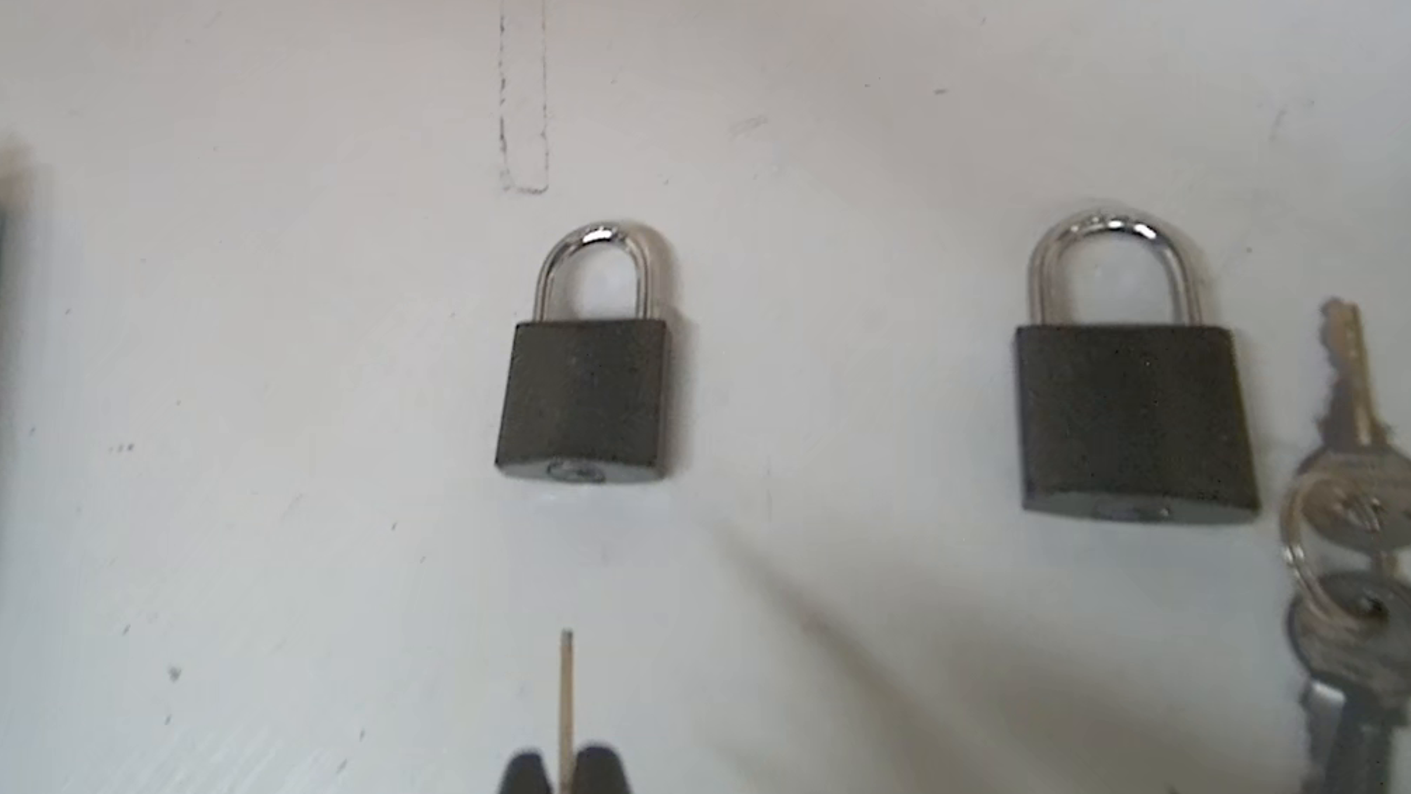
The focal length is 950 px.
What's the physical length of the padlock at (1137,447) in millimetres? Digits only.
55

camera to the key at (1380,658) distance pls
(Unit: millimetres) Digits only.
133

